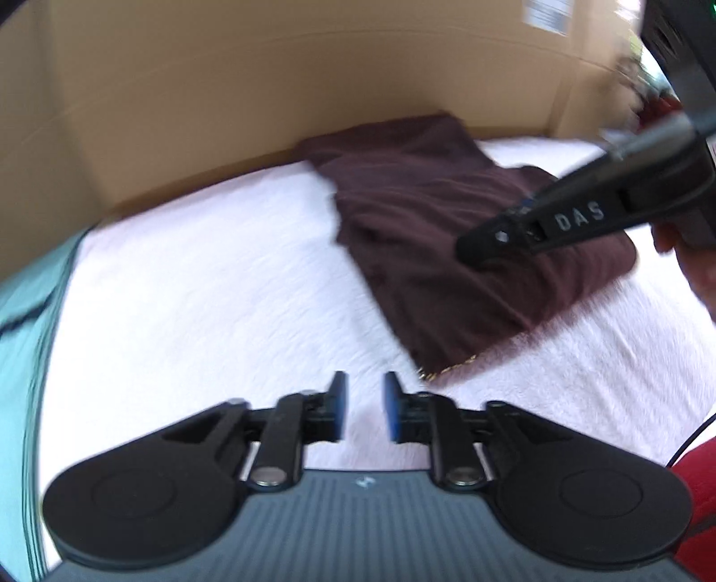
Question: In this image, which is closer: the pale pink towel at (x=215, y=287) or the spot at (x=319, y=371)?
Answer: The spot at (x=319, y=371) is closest.

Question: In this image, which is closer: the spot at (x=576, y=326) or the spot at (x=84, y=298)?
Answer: The spot at (x=576, y=326) is closest.

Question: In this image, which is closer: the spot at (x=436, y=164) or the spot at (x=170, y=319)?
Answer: The spot at (x=170, y=319) is closest.

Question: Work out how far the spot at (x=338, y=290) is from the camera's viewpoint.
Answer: The depth is 0.228 m.

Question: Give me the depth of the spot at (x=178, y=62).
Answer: Around 0.215 m.

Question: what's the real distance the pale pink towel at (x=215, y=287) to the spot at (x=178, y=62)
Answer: It's about 0.221 m.

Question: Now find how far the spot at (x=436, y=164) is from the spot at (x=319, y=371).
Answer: That's roughly 0.237 m.

